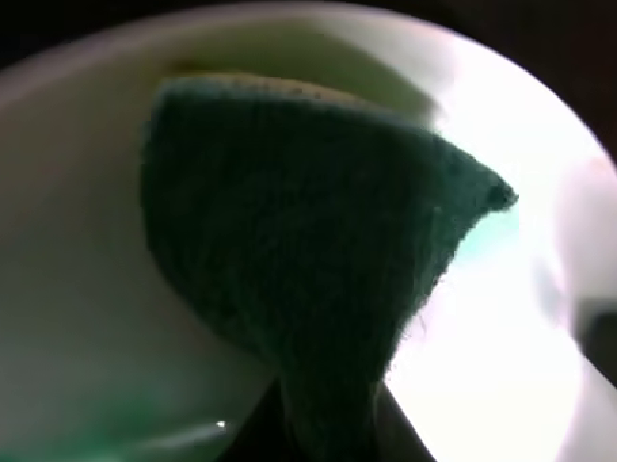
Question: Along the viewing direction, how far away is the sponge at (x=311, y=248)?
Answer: 0.074 m

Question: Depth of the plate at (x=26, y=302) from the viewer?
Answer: 0.084 m

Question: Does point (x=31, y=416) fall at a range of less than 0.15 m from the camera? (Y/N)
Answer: Y

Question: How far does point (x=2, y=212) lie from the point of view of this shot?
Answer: 0.076 m

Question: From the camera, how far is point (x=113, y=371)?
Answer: 0.092 m

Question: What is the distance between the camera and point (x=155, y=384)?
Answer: 0.095 m

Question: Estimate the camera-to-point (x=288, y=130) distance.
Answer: 0.074 m

